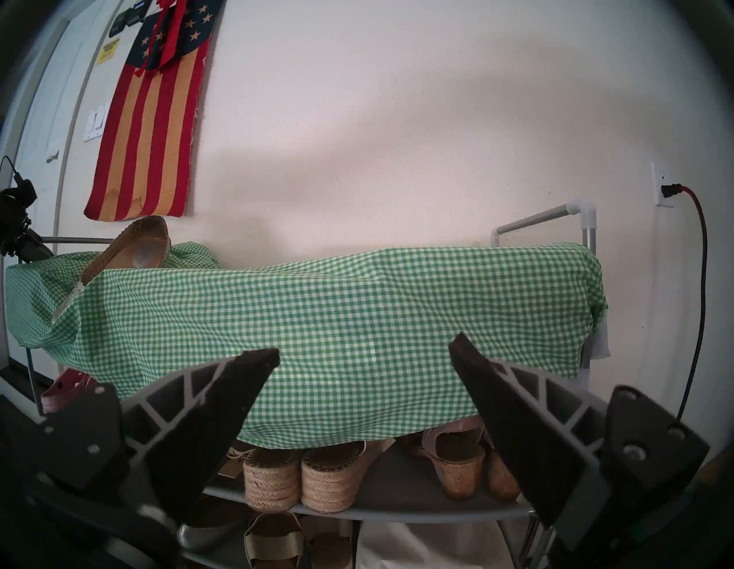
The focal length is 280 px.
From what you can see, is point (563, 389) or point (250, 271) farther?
point (250, 271)

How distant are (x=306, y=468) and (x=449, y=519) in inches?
6.99

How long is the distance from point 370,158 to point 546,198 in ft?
1.234

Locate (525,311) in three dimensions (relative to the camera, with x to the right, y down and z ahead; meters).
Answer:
(0.137, 0.027, 0.225)

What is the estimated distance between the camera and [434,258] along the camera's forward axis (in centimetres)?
24.1

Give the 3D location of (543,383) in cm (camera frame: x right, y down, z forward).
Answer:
(5.3, 3.0, 7.5)

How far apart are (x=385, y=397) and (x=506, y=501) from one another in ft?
0.804

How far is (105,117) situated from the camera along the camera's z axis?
2.144ft

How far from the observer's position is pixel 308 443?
241 millimetres

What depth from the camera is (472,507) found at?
28.8cm

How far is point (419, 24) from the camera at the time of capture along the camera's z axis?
0.559 meters

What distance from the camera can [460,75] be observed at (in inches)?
21.75

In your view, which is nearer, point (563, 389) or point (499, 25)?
point (563, 389)

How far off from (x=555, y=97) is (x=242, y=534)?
3.503 ft

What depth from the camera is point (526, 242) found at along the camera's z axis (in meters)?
0.545

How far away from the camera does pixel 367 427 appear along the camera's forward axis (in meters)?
0.239

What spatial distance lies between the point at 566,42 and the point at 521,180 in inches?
16.45

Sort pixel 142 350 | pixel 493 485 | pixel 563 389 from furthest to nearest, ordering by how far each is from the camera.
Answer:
1. pixel 493 485
2. pixel 142 350
3. pixel 563 389

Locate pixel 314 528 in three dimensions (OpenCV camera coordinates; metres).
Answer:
(-0.074, 0.383, 0.370)

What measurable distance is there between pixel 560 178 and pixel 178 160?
2.857ft

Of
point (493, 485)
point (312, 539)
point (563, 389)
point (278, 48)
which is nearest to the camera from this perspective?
point (563, 389)

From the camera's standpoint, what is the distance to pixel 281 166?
59.7 cm

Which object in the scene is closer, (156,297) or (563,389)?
(563,389)
